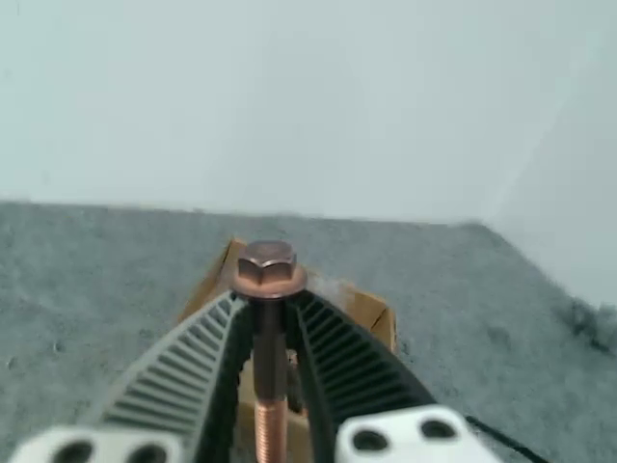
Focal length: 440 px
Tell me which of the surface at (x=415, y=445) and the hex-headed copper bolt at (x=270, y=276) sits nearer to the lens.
surface at (x=415, y=445)
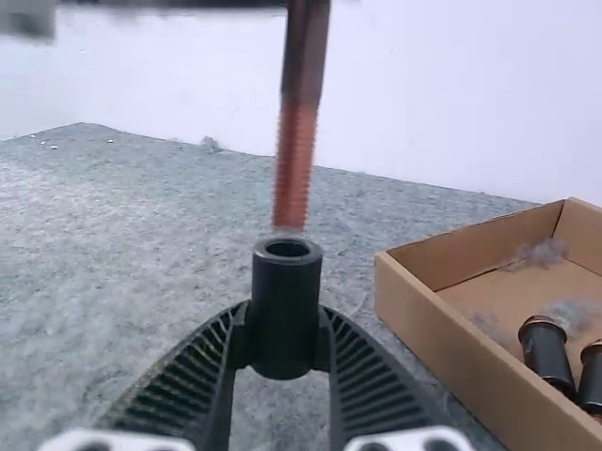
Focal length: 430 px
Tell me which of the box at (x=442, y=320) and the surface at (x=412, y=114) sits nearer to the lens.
box at (x=442, y=320)
